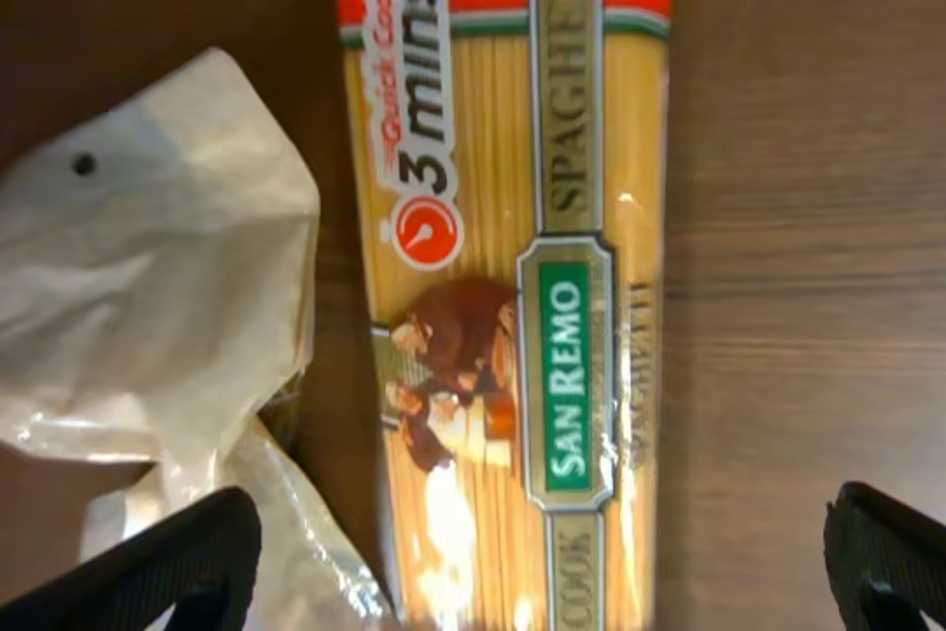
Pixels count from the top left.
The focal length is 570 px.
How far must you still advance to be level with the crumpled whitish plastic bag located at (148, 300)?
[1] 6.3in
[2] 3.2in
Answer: 2
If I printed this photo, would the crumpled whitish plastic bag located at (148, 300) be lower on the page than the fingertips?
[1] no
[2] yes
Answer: 1
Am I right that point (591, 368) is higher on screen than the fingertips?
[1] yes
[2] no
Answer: 1
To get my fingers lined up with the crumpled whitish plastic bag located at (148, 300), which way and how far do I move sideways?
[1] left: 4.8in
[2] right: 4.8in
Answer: 1
